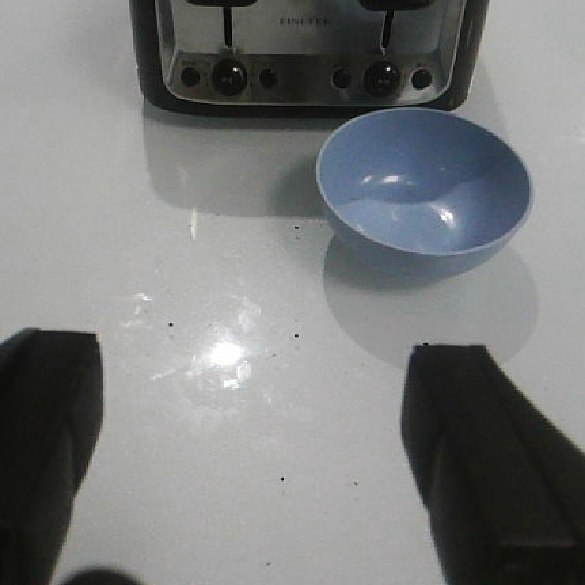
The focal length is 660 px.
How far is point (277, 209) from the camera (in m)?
0.482
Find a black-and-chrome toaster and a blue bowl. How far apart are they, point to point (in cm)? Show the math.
Black-and-chrome toaster: pixel (257, 25), depth ≈ 48.1 cm
Blue bowl: pixel (426, 194), depth ≈ 47.8 cm
Offset in the image plane ≈ 17.3 cm
Depth offset = 48.1 - 47.8 = 0.3 cm
Total distance = sqrt(offset in the image plane^2 + depth offset^2) = sqrt(17.3^2 + 0.3^2) = 17.3 cm
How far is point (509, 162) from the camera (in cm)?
43.6
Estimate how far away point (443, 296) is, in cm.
42.9
